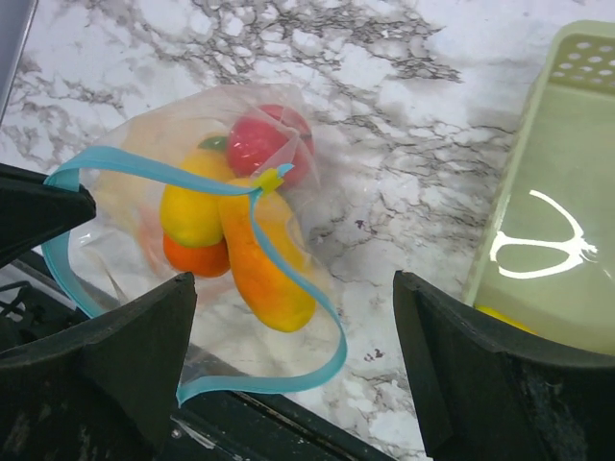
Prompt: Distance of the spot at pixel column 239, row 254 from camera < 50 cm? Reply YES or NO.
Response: YES

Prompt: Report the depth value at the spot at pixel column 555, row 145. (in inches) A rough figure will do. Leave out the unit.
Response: 14

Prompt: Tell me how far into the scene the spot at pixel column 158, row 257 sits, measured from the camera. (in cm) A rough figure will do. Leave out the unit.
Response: 46

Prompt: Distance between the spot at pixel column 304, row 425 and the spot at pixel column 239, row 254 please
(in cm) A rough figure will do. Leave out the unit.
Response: 25

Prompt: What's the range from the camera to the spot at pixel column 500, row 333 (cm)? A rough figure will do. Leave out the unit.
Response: 8

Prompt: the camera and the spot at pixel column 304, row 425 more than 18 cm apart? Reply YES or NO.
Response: YES

